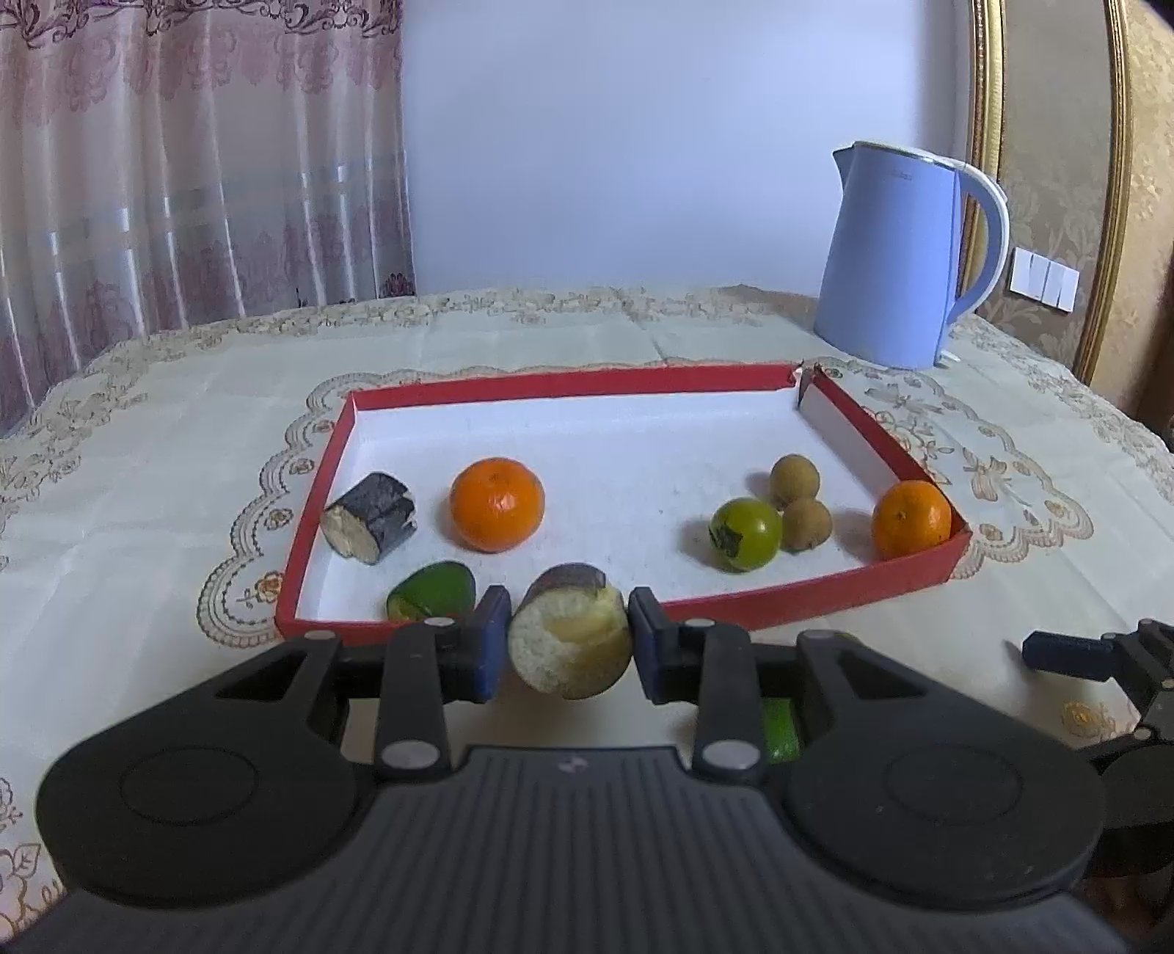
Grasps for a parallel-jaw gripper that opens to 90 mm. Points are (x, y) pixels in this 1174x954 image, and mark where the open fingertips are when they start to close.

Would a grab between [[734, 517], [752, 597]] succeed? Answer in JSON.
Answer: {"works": true}

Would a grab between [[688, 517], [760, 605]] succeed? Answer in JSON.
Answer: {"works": true}

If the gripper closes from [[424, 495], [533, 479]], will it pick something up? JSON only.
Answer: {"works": false, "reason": "misses"}

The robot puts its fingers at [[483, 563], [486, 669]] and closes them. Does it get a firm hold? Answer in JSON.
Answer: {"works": false, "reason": "misses"}

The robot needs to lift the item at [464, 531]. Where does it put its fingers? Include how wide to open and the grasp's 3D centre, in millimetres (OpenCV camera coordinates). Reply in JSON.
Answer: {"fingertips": [[439, 533], [559, 520]], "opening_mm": 57, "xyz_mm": [-35, 29, 255]}

